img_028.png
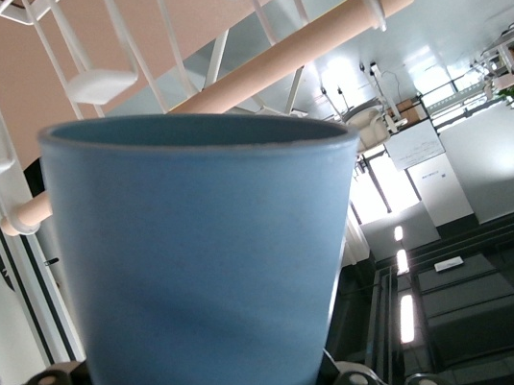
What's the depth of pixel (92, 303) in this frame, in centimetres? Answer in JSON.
{"value_cm": 7.8}
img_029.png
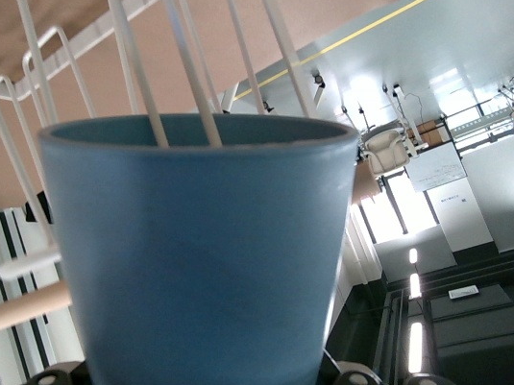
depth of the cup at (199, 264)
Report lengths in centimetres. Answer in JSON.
{"value_cm": 6.8}
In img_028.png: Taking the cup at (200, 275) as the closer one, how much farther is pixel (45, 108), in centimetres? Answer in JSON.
{"value_cm": 38.2}
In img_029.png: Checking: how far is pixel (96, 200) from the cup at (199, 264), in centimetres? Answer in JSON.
{"value_cm": 2.2}
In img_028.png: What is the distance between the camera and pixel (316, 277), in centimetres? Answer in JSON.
{"value_cm": 8.1}
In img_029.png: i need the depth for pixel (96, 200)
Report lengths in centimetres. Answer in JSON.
{"value_cm": 6.5}
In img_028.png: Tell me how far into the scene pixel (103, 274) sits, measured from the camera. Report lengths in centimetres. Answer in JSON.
{"value_cm": 7.2}
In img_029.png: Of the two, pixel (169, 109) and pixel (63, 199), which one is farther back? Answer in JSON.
{"value": "pixel (169, 109)"}
